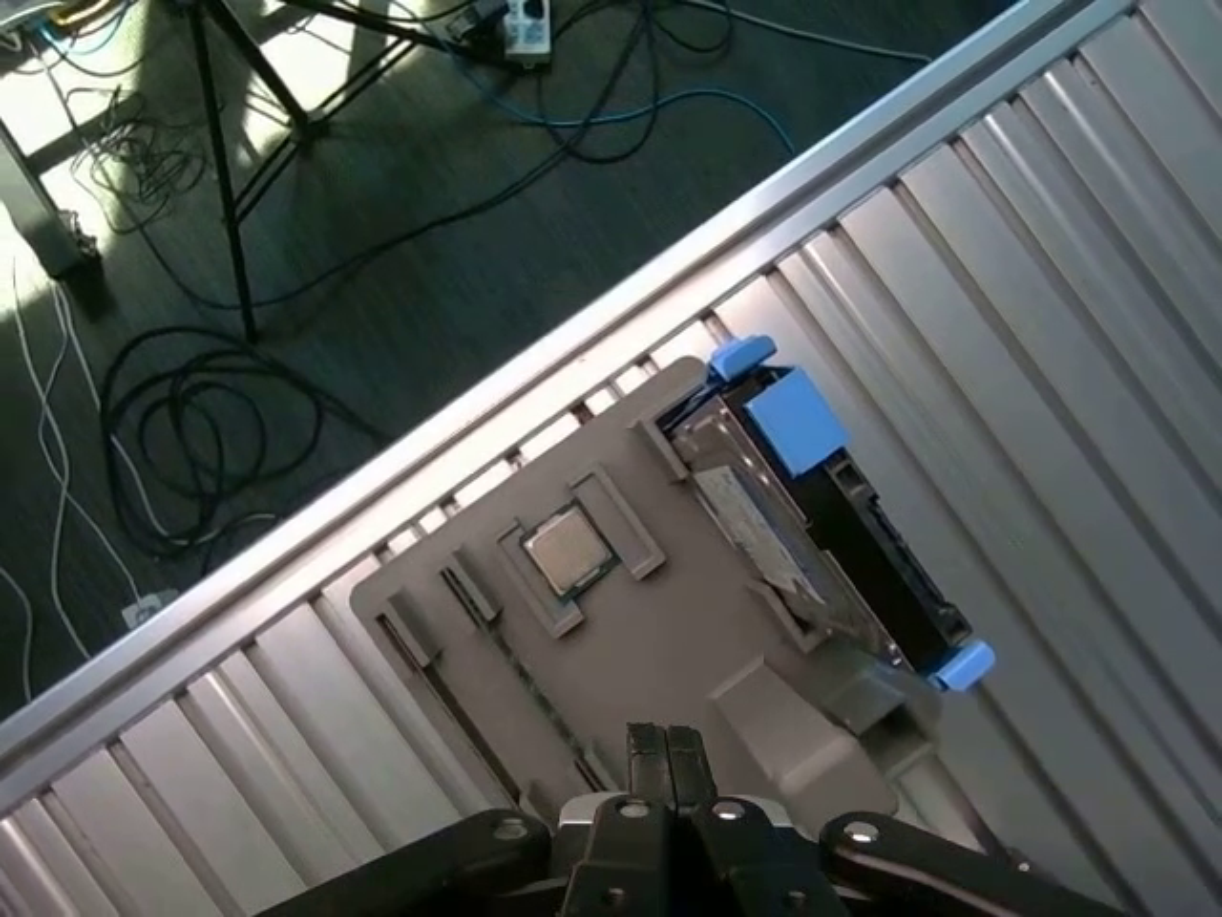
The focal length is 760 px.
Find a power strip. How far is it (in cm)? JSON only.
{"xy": [531, 39], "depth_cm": 121.4}
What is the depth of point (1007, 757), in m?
0.38
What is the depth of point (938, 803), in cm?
37.5
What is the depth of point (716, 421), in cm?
24.0
